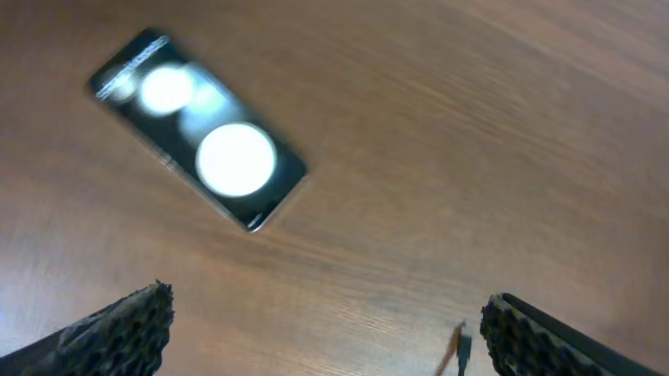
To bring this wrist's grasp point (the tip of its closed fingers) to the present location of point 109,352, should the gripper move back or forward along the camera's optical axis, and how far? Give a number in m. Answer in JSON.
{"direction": "back", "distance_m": 0.026}

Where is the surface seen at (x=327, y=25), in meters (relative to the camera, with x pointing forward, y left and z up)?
(0.289, 0.006, 0.140)

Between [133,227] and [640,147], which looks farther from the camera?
[640,147]

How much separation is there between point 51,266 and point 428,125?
0.310 metres

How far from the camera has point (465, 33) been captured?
31.2cm

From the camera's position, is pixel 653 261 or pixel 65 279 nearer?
pixel 65 279

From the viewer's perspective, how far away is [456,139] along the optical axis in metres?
0.303

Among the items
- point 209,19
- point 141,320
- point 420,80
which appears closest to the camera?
point 141,320

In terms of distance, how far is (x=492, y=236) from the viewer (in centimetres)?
30.2

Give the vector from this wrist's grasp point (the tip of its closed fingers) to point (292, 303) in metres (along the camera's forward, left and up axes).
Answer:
(0.171, 0.033, -0.056)

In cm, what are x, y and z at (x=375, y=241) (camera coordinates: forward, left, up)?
(28.2, -3.4, -4.4)

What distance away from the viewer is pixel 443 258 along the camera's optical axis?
0.292m

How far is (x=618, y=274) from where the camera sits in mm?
322

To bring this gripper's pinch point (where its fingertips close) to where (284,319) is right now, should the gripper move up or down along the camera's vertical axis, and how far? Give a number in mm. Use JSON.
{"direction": "down", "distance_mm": 68}

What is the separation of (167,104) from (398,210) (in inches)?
7.89

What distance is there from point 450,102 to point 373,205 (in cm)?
11.7

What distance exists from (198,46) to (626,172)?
415mm

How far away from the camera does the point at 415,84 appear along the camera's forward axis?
11.80 inches

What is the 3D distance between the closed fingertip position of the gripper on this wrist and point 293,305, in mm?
184

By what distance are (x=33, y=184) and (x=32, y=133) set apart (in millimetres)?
37

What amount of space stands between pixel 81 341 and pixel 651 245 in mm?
450

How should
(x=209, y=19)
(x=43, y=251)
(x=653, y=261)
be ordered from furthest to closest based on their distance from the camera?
(x=653, y=261), (x=209, y=19), (x=43, y=251)

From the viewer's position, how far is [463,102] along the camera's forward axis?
30.7cm

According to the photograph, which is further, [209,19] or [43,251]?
[209,19]

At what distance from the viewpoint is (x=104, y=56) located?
0.839 feet

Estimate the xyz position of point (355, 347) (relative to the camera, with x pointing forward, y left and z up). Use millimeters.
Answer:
(273, -17, -128)

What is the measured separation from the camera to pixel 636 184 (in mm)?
334
